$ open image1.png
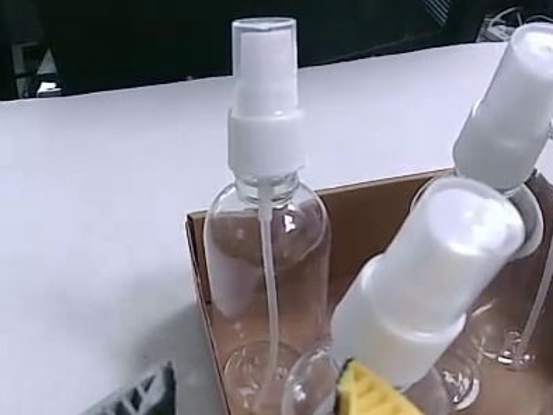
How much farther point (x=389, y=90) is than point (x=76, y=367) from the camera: 20.0cm.
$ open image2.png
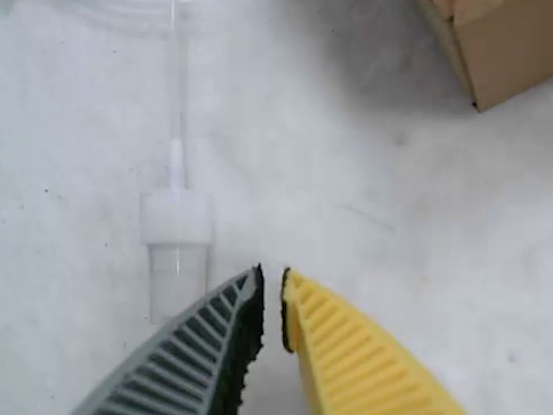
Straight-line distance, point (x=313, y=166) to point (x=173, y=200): 5.8cm.
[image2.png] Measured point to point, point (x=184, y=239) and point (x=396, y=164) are 8.3cm apart.
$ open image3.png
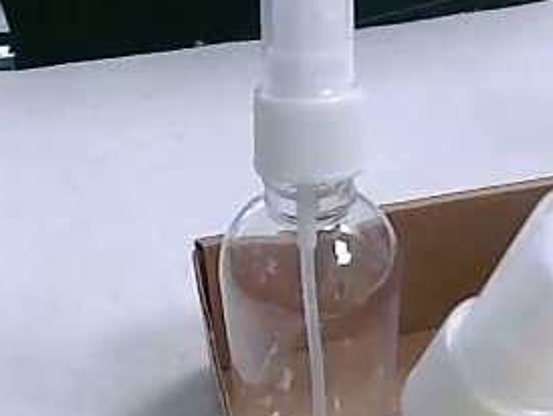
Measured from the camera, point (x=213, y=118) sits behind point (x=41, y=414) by 14.4cm.
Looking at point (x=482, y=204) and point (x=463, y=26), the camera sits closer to point (x=482, y=204).
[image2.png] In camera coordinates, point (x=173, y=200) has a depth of 19.7cm.
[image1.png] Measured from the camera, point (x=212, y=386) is 27.1cm away.
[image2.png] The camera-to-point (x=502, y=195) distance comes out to 14.1cm.
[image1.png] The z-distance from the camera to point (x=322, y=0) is 62.6cm.
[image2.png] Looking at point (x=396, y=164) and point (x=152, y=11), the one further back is point (x=152, y=11).
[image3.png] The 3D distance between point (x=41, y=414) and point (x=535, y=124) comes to 25.8cm.
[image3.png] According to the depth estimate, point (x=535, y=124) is 42.4cm from the camera.
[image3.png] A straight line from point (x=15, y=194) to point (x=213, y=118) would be 10.1cm long.
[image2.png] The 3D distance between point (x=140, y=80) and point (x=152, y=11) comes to 3.1cm.
